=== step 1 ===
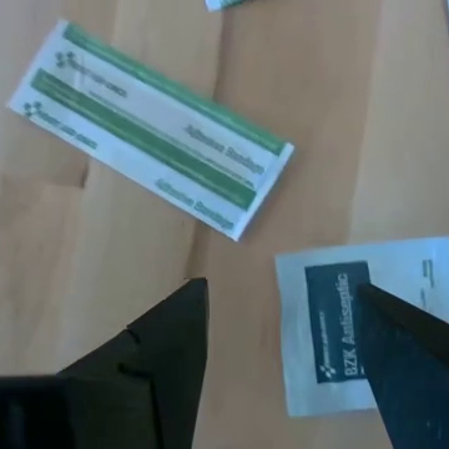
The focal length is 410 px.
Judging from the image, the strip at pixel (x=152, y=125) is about 3.5 inches long.
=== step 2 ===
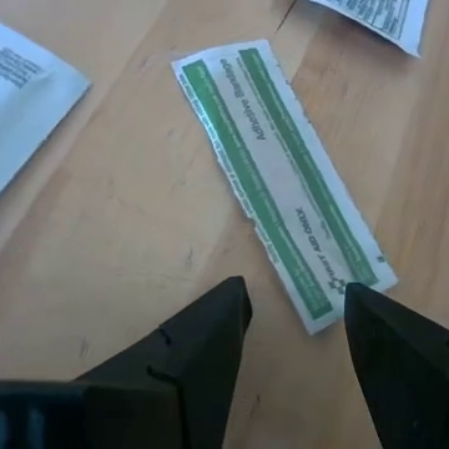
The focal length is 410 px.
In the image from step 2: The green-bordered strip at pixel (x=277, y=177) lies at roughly 3.8 inches from the camera.
